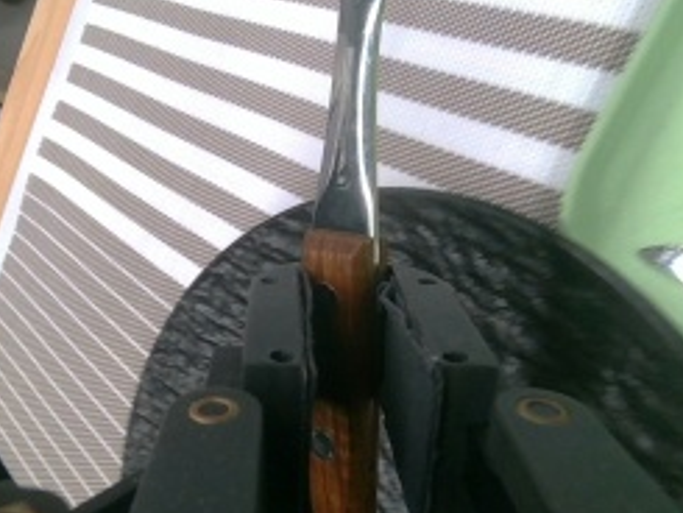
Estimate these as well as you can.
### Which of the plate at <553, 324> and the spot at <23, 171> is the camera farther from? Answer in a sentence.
Out of the plate at <553, 324> and the spot at <23, 171>, the one further from the camera is the spot at <23, 171>.

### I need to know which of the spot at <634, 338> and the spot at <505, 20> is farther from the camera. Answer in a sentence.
Checking the spot at <634, 338> against the spot at <505, 20>, the farther from the camera turns out to be the spot at <505, 20>.

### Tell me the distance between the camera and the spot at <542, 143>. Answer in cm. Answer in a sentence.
The camera depth at the spot at <542, 143> is 18.0 centimeters.

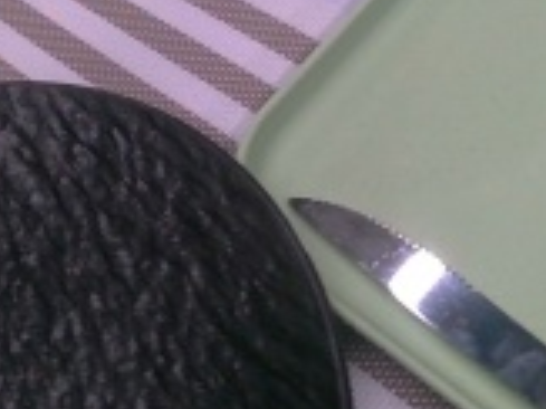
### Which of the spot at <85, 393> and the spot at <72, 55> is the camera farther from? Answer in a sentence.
Out of the spot at <85, 393> and the spot at <72, 55>, the one further from the camera is the spot at <72, 55>.

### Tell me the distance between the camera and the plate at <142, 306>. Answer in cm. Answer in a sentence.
The camera depth at the plate at <142, 306> is 19.8 centimeters.

